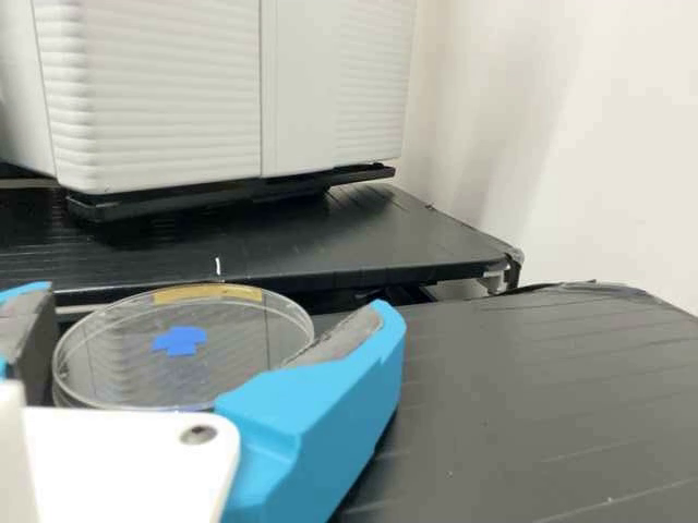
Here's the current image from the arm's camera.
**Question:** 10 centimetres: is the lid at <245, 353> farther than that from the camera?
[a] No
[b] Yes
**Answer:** b

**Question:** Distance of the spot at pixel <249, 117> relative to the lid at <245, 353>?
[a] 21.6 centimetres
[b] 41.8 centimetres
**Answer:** a

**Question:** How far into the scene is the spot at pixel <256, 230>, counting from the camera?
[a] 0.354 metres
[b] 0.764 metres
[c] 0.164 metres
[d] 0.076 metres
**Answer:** a

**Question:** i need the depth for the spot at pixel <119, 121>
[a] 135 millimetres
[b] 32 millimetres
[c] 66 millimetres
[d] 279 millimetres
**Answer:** d

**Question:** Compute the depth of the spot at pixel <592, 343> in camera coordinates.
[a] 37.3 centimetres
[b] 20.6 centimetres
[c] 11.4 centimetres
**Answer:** b

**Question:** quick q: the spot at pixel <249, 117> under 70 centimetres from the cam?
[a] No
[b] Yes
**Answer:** b

